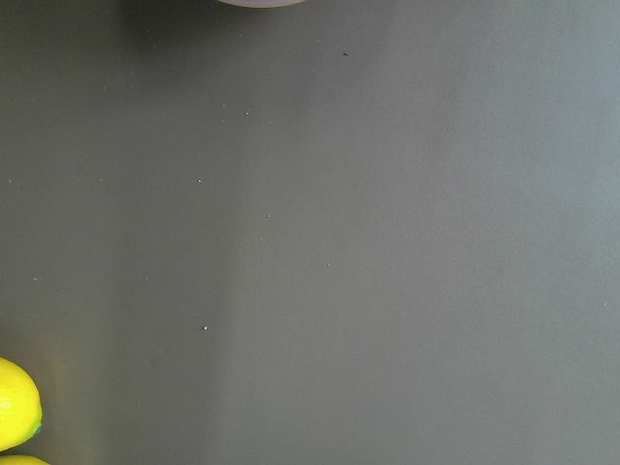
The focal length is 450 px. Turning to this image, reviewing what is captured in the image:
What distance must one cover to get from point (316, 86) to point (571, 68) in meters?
0.19

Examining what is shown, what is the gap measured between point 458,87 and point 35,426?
41.2 cm

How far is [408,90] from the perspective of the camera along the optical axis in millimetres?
339

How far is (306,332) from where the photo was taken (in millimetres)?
359

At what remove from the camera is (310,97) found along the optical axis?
0.34 meters

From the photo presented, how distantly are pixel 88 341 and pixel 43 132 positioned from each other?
167mm

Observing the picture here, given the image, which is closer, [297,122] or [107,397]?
[297,122]

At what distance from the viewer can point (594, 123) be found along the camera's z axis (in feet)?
1.12

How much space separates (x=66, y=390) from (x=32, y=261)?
4.29 inches

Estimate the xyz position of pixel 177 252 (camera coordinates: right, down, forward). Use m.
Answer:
(-0.105, 0.017, 0.352)

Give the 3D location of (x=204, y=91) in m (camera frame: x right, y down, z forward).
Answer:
(-0.080, -0.106, 0.339)

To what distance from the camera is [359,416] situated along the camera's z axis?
0.37 meters

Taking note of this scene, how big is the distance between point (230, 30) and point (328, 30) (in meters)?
0.07

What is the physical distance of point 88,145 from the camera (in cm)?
34.3

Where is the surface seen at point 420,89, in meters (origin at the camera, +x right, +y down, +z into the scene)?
(0.083, -0.107, 0.339)

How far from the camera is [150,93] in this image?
1.113 ft

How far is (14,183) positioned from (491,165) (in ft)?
1.21

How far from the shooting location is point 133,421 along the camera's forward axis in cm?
36.7

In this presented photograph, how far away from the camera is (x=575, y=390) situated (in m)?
0.36
